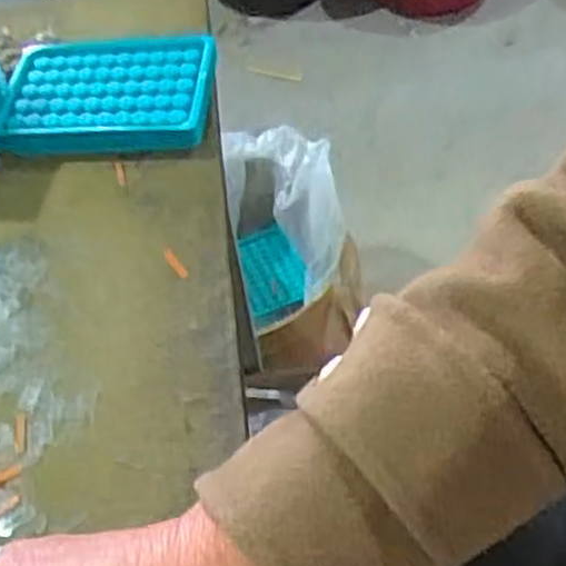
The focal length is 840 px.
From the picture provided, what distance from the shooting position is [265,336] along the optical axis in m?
0.934

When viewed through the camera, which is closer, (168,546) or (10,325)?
(168,546)

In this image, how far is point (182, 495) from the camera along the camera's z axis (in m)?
0.370

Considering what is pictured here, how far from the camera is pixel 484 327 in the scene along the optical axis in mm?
291

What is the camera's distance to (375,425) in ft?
0.888

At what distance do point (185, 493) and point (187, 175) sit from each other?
20.4cm

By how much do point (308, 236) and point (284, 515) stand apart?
31.65 inches

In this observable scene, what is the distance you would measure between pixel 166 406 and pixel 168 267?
0.282 feet

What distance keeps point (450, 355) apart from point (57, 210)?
0.292 metres

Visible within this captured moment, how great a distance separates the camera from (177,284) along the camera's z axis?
0.444m

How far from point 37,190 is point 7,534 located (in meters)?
0.220

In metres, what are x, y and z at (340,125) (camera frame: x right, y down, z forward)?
(0.118, -0.323, 1.724)

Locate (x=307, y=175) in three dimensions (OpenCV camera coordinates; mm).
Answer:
(30, -130, 1018)

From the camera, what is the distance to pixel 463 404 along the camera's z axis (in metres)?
0.271

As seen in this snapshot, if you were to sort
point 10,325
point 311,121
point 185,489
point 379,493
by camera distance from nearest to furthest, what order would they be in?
1. point 379,493
2. point 185,489
3. point 10,325
4. point 311,121

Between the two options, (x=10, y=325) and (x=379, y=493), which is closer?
(x=379, y=493)

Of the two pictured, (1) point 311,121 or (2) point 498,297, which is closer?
(2) point 498,297

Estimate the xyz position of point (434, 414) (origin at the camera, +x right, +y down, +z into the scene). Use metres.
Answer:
(0.048, 0.042, 0.271)

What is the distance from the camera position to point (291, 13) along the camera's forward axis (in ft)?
5.883

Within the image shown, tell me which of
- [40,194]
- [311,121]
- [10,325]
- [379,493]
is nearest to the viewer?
[379,493]

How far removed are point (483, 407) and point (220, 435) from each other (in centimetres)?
14.9

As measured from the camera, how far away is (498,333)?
0.945 feet

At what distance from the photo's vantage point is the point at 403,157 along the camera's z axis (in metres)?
1.778
